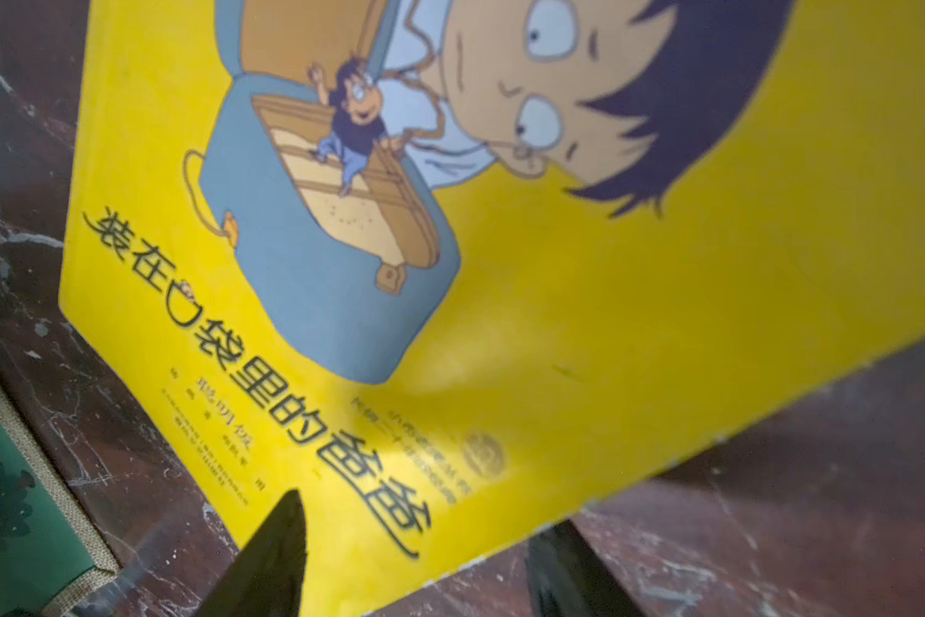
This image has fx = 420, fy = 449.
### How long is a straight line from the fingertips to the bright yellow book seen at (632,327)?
About 6.2 centimetres

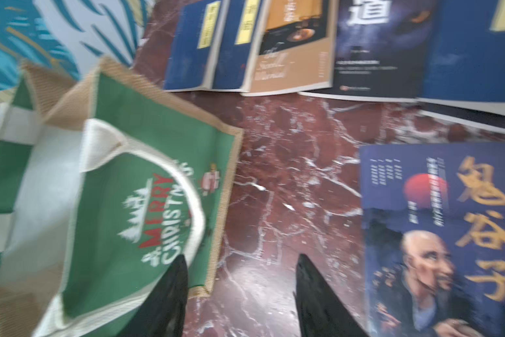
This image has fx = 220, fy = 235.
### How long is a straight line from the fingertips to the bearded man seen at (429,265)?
About 25.8 centimetres

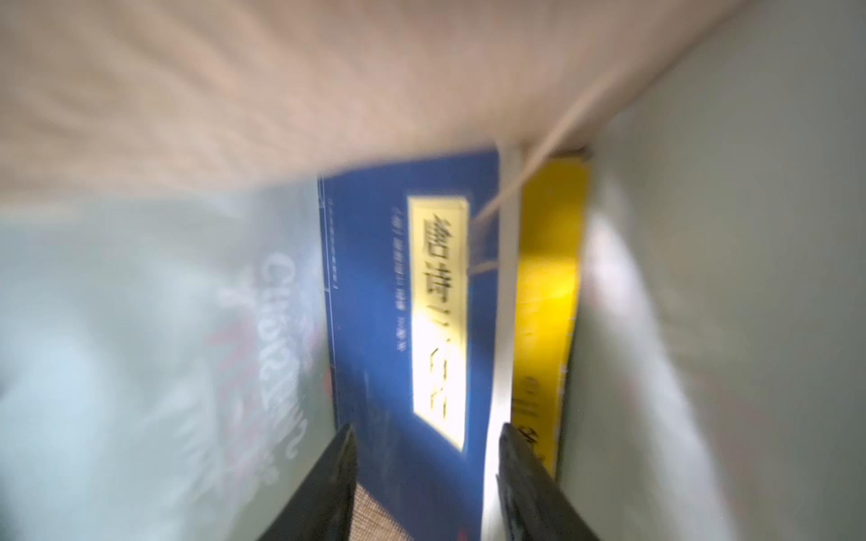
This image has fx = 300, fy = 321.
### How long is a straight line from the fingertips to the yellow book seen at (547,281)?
About 9.2 centimetres

